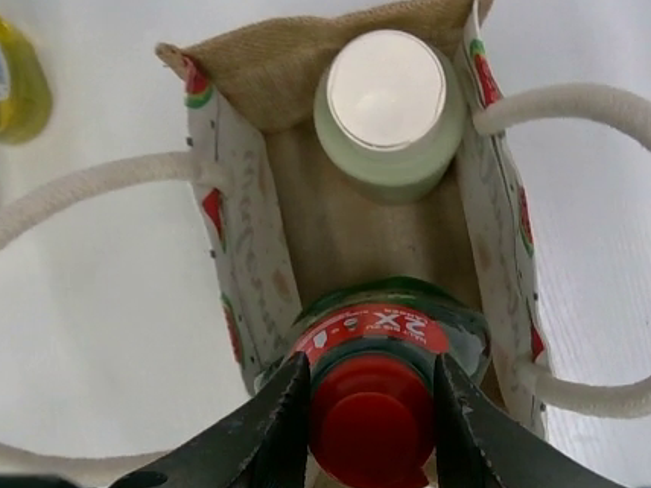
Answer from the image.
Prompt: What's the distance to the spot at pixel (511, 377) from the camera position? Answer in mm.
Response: 283 mm

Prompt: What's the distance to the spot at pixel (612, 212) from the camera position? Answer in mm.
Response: 376 mm

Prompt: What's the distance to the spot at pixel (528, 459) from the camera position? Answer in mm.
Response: 79 mm

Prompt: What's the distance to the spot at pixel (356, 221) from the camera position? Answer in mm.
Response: 392 mm

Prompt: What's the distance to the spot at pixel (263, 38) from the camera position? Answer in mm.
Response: 246 mm

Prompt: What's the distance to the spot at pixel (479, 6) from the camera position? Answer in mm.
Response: 240 mm

